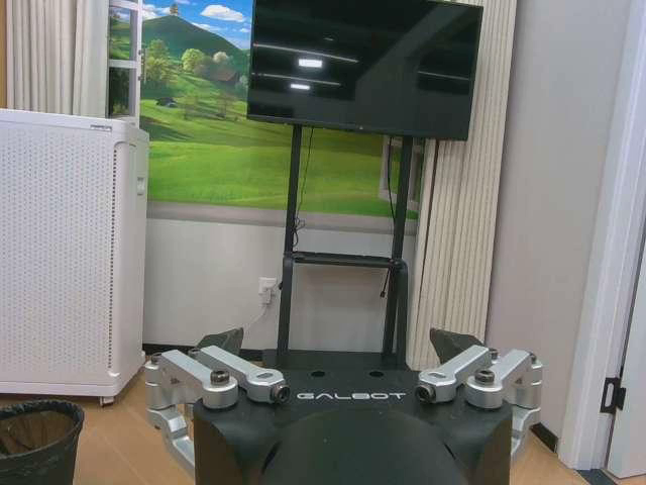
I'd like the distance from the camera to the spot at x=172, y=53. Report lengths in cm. It's 181.5 centimetres away.
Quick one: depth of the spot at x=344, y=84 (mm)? It's about 1642 millimetres away.
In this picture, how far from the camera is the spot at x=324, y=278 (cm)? Roughly 200.4 centimetres.
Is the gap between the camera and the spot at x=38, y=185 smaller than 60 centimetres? nope
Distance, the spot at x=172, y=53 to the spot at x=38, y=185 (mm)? approx 877 millimetres
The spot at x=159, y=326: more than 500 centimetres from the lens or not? nope
